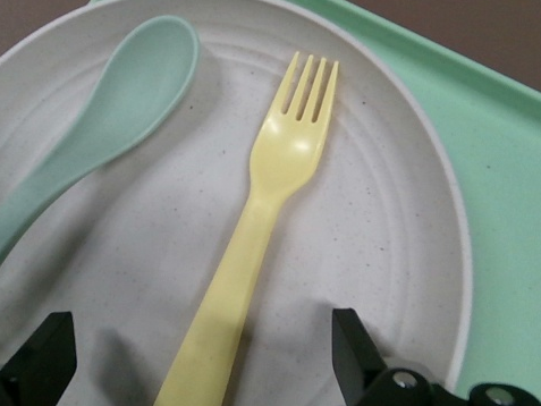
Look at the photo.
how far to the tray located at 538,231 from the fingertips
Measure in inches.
About 5.0 in.

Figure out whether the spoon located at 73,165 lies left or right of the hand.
Left.

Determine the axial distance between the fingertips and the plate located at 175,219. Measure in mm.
About 11 mm.

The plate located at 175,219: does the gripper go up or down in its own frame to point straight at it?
Up.

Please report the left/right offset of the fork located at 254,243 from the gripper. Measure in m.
Right 0.018 m.

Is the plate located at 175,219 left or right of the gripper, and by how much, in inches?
Left 0.5 in.

